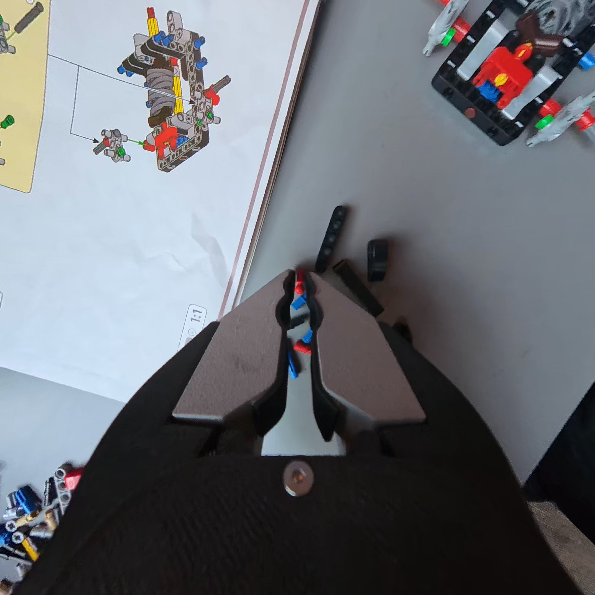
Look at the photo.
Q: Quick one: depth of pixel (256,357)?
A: 3.2 inches
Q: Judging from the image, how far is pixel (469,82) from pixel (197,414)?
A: 7.9 inches
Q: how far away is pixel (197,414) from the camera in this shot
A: 2.6 inches
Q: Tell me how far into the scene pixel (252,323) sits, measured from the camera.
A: 3.7 inches
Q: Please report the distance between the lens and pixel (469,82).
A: 5.4 inches
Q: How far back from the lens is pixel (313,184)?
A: 6.0 inches
